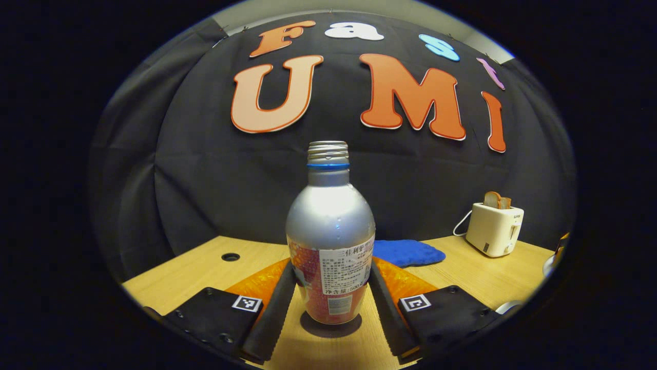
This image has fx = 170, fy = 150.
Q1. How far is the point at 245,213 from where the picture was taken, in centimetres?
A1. 48 centimetres or so.

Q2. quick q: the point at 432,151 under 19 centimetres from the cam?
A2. No.

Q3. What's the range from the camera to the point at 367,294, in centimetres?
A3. It's 25 centimetres away.

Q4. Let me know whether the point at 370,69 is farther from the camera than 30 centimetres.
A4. Yes.

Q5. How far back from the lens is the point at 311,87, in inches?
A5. 16 inches, roughly.

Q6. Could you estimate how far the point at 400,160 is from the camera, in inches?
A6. The depth is 18 inches.

